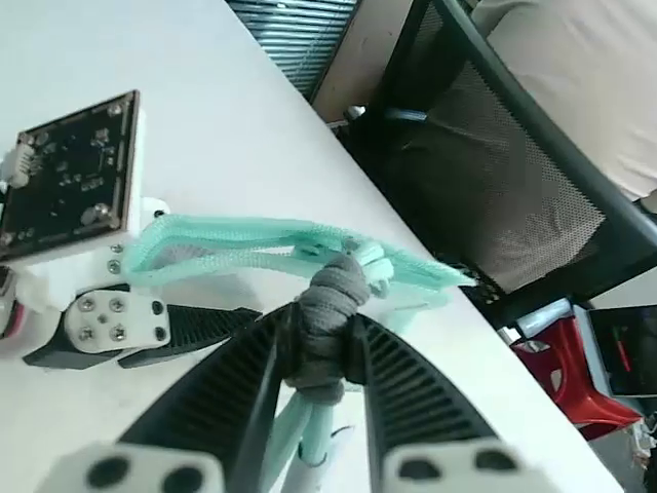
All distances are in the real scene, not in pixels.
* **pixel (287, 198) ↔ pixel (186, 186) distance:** 107 millimetres
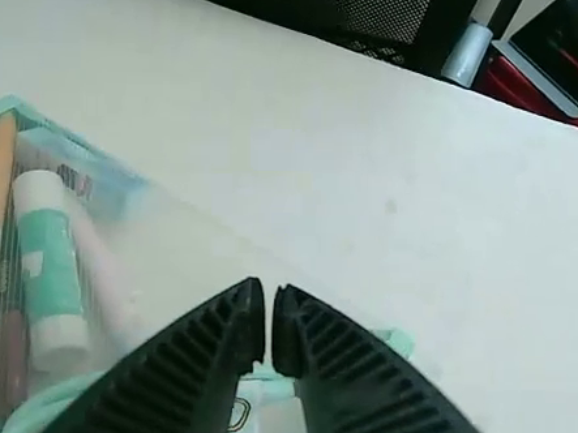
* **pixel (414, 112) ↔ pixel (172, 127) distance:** 159 millimetres
